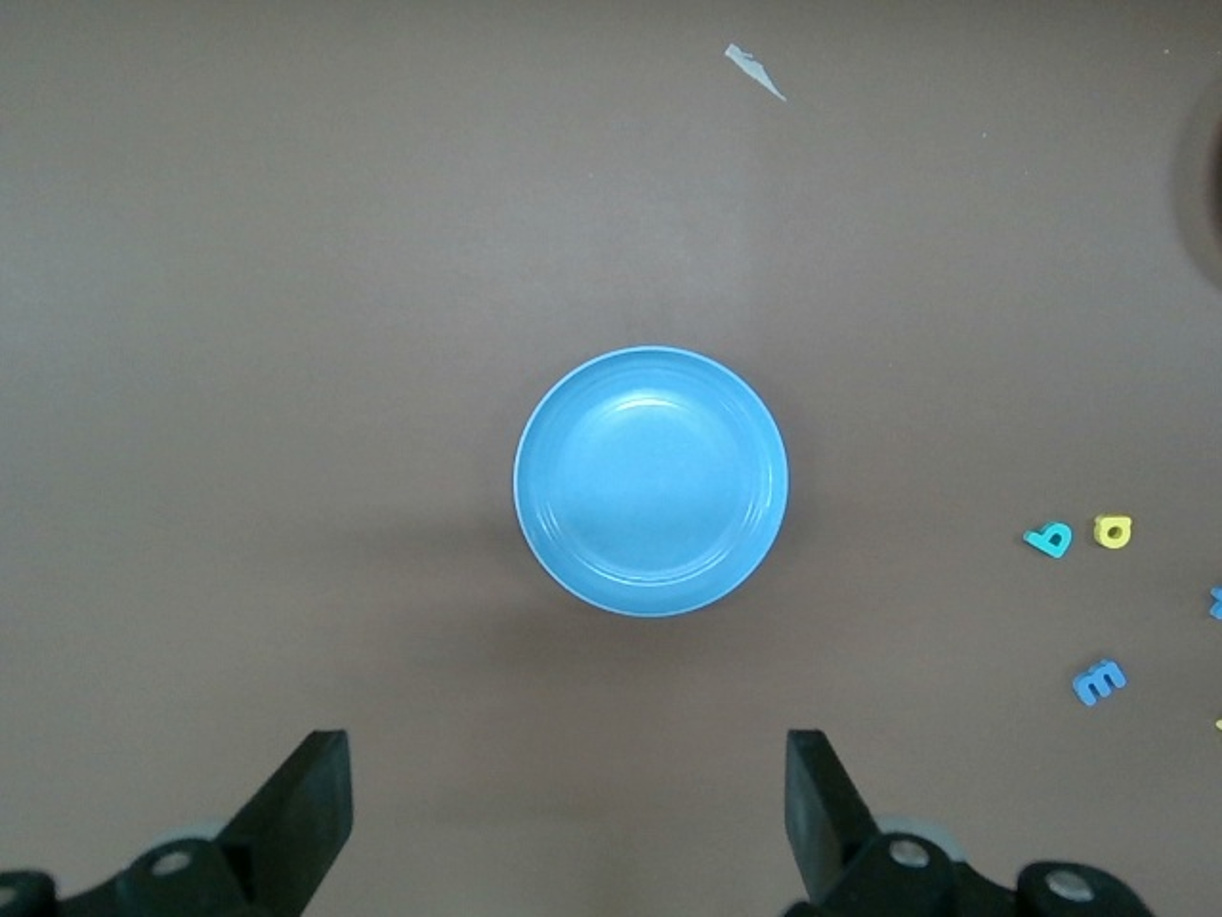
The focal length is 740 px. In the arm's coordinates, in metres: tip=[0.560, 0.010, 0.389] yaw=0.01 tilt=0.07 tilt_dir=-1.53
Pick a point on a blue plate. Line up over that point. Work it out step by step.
Blue plate: at (650, 482)
Spot straight below the gripper: (601, 466)
Error right in the picture ≈ 0.035 m
Error up in the picture ≈ -0.012 m
Picture right, in the arm's axes = (cos(yaw), sin(yaw)) = (cos(0.01), sin(0.01)) = (1.000, 0.010)
Picture up, in the arm's axes = (-sin(yaw), cos(yaw)) = (-0.010, 1.000)
Move = error right * picture right + error up * picture up = 0.035 * (1.000, 0.010) + (-0.012) * (-0.010, 1.000) = (0.035, -0.012) m
Goal = tip + move = (0.560, 0.010) + (0.035, -0.012) = (0.595, -0.002) m
Length of the move = sqrt(0.035^2 + (-0.012)^2) = 0.037 m
Lined up before moving (within 0.02 m)? 0.037 >= 0.02, so no
